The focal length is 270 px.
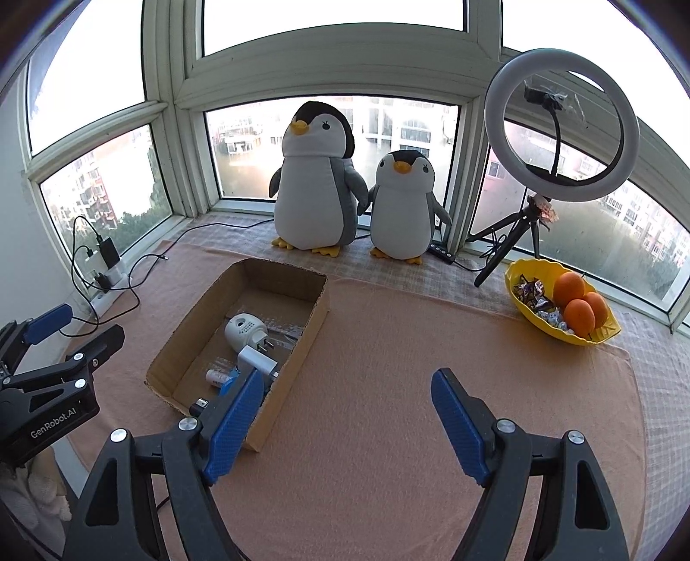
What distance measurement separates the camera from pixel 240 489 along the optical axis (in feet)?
0.756

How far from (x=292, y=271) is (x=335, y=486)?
1.010 ft

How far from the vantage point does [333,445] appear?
0.909 ft

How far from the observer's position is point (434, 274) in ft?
1.622

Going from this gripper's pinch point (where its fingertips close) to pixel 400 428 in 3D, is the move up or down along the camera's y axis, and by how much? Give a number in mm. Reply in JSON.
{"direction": "down", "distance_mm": 118}

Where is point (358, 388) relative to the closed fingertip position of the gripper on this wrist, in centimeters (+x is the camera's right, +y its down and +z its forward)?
(1.4, 7.7, 20.2)

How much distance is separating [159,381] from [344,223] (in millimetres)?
421

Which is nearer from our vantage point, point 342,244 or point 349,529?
point 349,529

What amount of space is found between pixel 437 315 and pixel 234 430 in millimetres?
389

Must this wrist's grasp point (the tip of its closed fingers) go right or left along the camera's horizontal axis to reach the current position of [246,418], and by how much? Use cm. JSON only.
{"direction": "left", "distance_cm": 3.9}

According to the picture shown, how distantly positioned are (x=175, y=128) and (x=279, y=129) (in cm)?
30.1

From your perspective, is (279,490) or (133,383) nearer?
(279,490)

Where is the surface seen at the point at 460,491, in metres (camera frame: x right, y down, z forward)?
(0.131, 0.219, 0.227)

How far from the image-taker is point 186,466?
0.052 m

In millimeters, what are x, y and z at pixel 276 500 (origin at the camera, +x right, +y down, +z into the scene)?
(-77, 220, 226)

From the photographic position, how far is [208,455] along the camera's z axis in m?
0.061

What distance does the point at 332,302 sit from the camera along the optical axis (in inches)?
17.31

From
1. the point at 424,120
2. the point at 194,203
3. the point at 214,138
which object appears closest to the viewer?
the point at 424,120

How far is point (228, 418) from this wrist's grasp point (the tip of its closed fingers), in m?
0.067

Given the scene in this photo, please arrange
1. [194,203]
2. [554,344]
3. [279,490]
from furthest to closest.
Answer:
[194,203] → [554,344] → [279,490]

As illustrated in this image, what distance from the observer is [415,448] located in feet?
0.893

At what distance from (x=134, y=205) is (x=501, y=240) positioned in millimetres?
911

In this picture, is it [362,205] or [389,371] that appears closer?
[389,371]

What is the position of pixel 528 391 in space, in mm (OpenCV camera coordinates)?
(270, 134, 310)

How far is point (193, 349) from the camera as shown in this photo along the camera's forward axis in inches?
13.58

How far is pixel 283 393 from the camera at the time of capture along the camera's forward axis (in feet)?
0.998

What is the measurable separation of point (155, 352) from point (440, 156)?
637 mm
